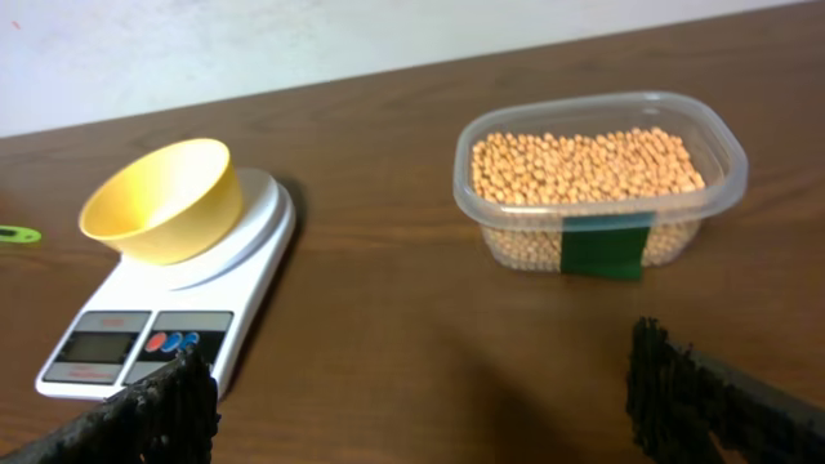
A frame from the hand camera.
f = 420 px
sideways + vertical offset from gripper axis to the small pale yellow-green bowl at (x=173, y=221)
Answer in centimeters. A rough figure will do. Left 16cm, down 4cm
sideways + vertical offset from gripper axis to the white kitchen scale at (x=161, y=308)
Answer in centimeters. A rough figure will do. Left 19cm, down 11cm
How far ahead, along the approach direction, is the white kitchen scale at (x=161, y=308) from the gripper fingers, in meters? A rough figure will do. Around 0.18m
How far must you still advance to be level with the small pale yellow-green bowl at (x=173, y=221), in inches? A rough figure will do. Around 7in
